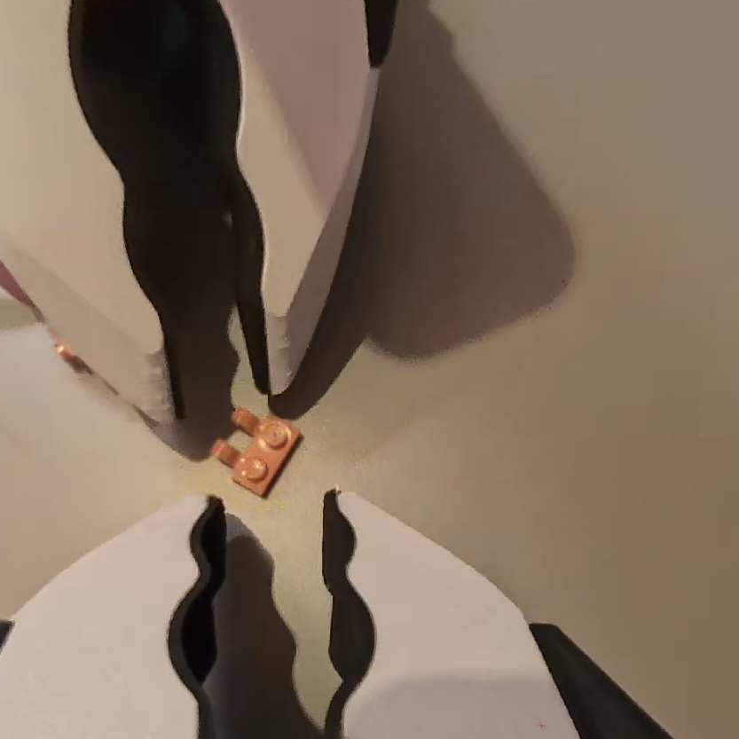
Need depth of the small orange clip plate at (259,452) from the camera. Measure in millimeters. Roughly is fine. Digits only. 148
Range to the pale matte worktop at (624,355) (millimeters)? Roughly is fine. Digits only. 161
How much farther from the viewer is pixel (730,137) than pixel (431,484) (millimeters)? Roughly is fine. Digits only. 30
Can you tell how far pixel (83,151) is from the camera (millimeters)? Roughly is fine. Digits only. 114
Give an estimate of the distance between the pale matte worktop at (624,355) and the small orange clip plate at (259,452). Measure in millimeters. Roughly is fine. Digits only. 77
